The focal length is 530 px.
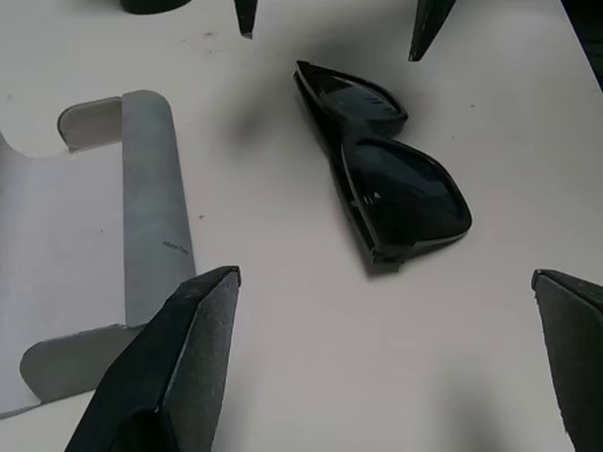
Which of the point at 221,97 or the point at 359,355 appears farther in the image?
the point at 221,97

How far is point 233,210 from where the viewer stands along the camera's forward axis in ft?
0.777

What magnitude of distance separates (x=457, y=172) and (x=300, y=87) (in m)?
0.100

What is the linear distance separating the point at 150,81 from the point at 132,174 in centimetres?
13.7

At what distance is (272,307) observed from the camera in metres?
0.194

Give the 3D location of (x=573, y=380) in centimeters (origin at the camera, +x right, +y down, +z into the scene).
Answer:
(5.1, 2.9, 9.5)

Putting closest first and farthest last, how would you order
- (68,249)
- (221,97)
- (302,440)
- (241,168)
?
(302,440), (68,249), (241,168), (221,97)

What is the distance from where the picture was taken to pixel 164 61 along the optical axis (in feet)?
1.166

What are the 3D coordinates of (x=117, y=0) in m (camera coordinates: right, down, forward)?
(-0.155, -0.191, 0.452)

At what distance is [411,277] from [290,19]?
0.258 m

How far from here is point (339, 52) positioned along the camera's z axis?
1.101ft

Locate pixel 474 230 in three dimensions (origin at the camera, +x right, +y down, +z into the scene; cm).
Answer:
(7.0, 0.2, 20.8)

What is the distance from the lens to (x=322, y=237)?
0.217 m

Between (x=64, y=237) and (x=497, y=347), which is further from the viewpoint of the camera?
(x=64, y=237)

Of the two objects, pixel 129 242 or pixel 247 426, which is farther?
pixel 129 242

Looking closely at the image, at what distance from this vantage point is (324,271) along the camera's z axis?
0.203m

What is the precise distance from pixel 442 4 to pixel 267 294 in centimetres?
13.0

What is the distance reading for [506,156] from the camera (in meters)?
0.238

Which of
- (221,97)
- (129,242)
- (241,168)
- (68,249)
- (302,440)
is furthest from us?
(221,97)

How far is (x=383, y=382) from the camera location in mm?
166

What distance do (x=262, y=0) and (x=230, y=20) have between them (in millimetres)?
40

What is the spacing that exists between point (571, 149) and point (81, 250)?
225mm

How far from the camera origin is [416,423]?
6.09 inches
